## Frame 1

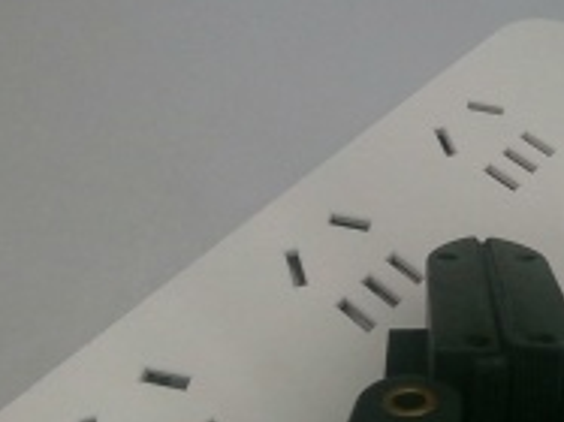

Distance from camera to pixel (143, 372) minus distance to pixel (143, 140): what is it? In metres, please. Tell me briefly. -0.075 metres, approximately.
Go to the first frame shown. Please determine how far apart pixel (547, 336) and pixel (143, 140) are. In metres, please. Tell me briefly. 0.135 metres or so.
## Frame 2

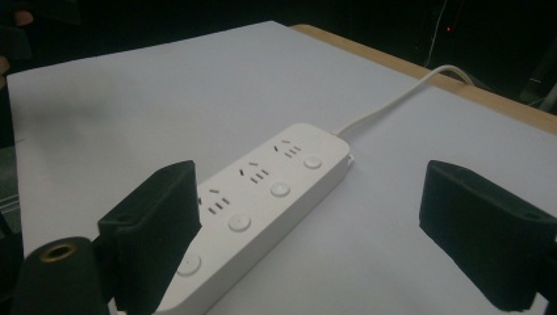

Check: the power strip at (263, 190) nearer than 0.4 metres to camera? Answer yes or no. yes
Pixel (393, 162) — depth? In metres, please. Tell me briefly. 0.297 metres from the camera.
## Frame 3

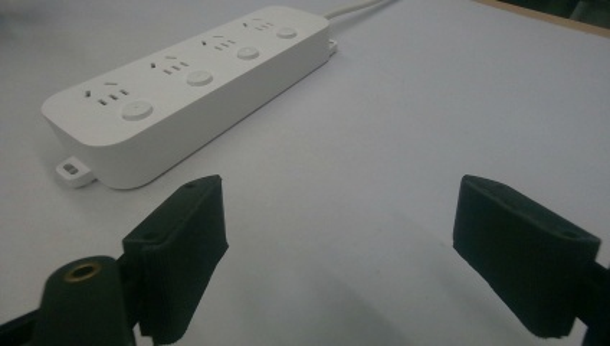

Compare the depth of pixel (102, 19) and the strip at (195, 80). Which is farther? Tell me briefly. Probably pixel (102, 19).
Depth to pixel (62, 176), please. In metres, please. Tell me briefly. About 0.161 metres from the camera.
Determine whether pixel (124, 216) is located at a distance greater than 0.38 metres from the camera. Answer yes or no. no
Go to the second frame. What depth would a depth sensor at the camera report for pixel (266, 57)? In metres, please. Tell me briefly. Somewhere near 0.511 metres.
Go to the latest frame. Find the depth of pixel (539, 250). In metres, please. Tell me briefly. Its depth is about 0.067 metres.
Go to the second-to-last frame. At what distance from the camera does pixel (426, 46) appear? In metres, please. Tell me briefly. Roughly 1.661 metres from the viewpoint.
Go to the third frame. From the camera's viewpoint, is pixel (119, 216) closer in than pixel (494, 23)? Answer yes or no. yes
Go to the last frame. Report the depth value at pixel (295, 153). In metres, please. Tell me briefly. The depth is 0.191 metres.
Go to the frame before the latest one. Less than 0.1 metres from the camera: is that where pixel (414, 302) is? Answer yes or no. no
